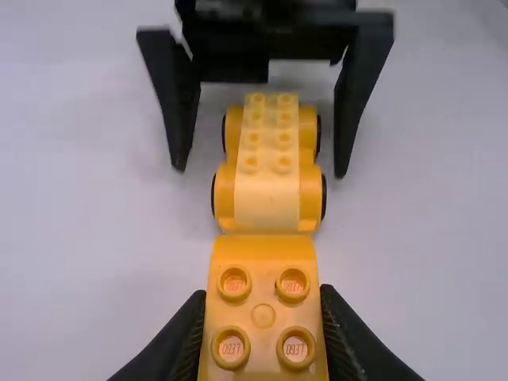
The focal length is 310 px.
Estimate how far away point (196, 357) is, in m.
0.074
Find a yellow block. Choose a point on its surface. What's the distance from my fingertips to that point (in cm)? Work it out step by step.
Where the fingertips would meet: pixel (262, 305), depth ≈ 9.5 cm
Yellow block: pixel (263, 323), depth ≈ 8.0 cm
Ahead = object depth - fingertip depth = 8.0 - 9.5 = -1.5 cm
Right of the fingertips ≈ 0.0 cm
Down from the fingertips ≈ -0.1 cm
Distance = √(ahead² + right² + down²) = √((-1.5)² + 0.0² + (-0.1)²) = 1.5 cm
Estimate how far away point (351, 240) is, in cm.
17.1
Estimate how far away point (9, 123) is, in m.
0.235
